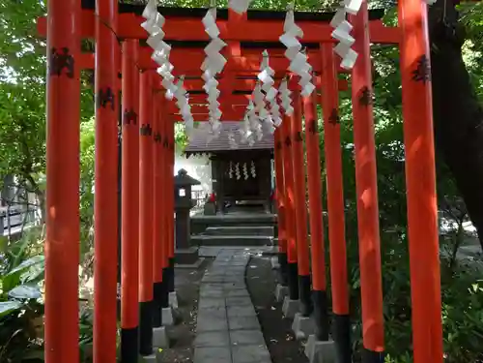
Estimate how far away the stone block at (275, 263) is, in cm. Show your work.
Opposite edges: (273, 255), (276, 269)
Real size ≈ 33.5 cm
Apparent size = sqrt((276 - 273)^2 + (269 - 255)^2) = 14 px
Focal length ≈ 370 px
Distance from the camera = focal length * real size / apparent size = 370 * 33.5 / 14 = 885.4 cm
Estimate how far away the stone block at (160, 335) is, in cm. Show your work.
Opposite edges: (163, 325), (163, 348)
Real size ≈ 30.0 cm
Apparent size = 348 - 325 = 23 px
Distance from the camera = focal length * real size / apparent size = 370 * 30.0 / 23 = 482.6 cm
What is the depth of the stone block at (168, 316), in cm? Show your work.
Opposite edges: (167, 307), (168, 325)
Real size ≈ 28.4 cm
Apparent size = sqrt((168 - 167)^2 + (325 - 307)^2) = 18 px
Distance from the camera = focal length * real size / apparent size = 370 * 28.4 / 18 = 583.8 cm
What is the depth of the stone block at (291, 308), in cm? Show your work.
Opposite edges: (287, 296), (287, 317)
Real size ≈ 34.9 cm
Apparent size = 317 - 296 = 21 px
Distance from the camera = focal length * real size / apparent size = 370 * 34.9 / 21 = 614.9 cm
